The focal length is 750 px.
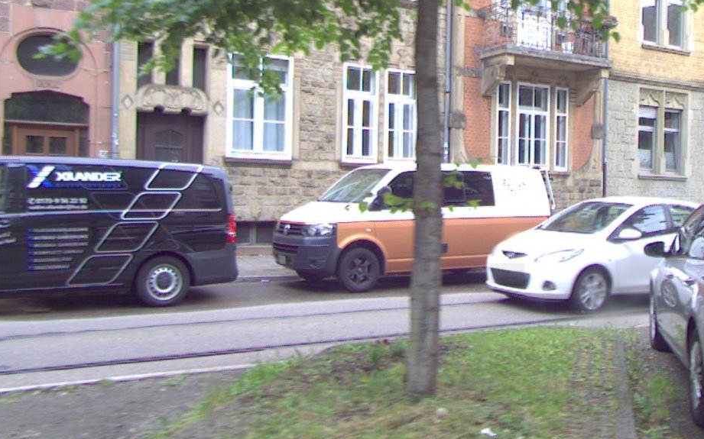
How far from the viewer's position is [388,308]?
9.06 m

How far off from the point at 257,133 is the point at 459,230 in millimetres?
5120

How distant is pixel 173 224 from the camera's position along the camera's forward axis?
984 cm

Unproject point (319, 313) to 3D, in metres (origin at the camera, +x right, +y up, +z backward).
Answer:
(-0.35, -1.03, -8.70)

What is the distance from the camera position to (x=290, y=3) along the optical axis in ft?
16.2

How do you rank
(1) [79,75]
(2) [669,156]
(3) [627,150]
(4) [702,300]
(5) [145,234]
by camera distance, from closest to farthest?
(4) [702,300] < (5) [145,234] < (1) [79,75] < (3) [627,150] < (2) [669,156]

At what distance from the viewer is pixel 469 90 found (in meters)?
17.1

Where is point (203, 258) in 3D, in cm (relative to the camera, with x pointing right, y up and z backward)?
(-191, -48, -1006)

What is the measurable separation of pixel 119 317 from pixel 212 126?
6757 mm

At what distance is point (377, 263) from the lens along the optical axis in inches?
455

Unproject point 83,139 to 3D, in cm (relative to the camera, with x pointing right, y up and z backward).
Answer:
(-477, 140, -1394)

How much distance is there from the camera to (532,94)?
21027 millimetres

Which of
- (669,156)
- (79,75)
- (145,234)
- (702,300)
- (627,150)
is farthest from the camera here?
(669,156)

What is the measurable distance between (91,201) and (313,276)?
3.78 meters

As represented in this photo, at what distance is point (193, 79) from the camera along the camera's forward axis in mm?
14629

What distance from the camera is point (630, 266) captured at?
32.0ft

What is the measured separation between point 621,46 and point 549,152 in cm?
386

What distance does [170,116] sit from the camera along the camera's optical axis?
48.3 ft

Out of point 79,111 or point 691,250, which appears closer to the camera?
point 691,250

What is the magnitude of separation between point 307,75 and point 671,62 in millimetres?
11049

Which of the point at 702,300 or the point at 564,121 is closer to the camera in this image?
the point at 702,300

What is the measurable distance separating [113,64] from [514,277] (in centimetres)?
824

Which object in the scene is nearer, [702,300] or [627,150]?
[702,300]
